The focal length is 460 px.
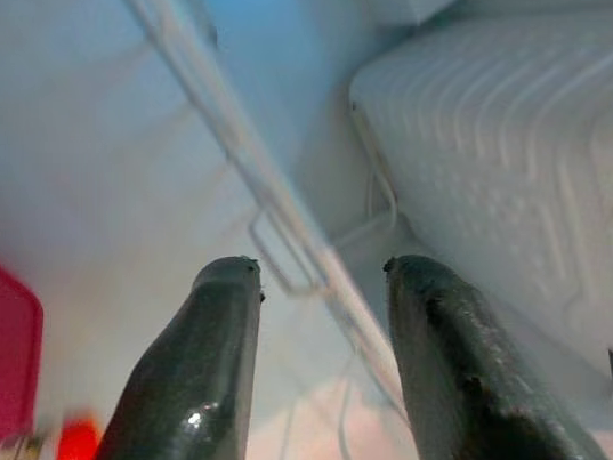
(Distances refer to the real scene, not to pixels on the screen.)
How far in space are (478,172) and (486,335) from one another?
0.211 m

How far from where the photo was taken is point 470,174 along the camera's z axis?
0.879ft

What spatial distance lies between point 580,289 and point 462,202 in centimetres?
8.9

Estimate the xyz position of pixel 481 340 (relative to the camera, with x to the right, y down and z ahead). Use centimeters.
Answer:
(2.4, 1.5, 6.4)

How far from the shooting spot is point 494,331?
0.066 metres

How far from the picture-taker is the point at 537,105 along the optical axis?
212mm

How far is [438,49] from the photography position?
326mm

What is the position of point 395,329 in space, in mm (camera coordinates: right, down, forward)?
(18, 20, 92)

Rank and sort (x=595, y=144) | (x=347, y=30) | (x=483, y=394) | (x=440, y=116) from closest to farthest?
1. (x=483, y=394)
2. (x=595, y=144)
3. (x=440, y=116)
4. (x=347, y=30)

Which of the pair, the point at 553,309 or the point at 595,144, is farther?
the point at 553,309

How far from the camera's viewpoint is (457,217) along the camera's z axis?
32.6 centimetres

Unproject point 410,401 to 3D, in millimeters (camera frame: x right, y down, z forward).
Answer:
(19, 31, 83)

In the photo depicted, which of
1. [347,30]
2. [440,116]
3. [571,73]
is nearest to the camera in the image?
[571,73]

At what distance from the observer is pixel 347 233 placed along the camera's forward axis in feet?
1.369

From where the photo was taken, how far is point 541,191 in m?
0.214

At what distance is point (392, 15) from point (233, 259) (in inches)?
12.42

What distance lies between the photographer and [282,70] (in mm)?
346

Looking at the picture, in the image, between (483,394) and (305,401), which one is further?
(305,401)

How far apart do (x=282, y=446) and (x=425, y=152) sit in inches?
8.31

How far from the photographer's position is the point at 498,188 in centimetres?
24.9

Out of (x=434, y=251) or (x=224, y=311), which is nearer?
(x=224, y=311)

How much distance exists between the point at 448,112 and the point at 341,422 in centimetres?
20.1

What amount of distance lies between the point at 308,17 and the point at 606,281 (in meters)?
0.259
